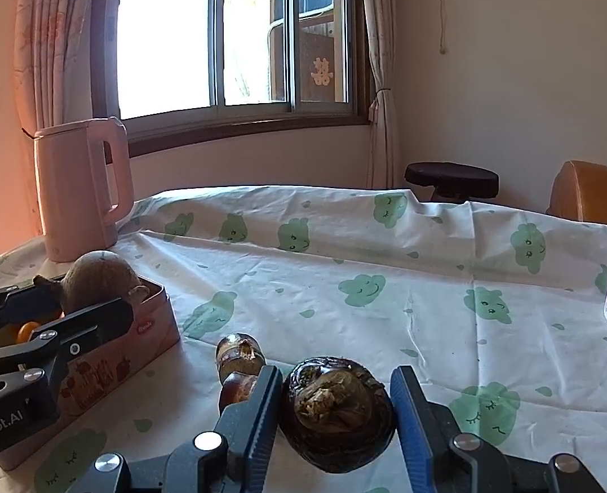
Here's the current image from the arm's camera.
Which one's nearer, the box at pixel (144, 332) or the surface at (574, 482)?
The surface at (574, 482) is in front.
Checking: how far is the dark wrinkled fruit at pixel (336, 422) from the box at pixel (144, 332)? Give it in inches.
About 7.9 inches apart.
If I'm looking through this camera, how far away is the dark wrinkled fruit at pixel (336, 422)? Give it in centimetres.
The camera is 9.2 centimetres from the dark wrinkled fruit at pixel (336, 422).
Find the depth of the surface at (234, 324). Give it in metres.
That's 0.288 metres.
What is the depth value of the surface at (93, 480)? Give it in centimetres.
It's roughly 5.5 centimetres from the lens.
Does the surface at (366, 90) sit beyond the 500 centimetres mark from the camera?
No
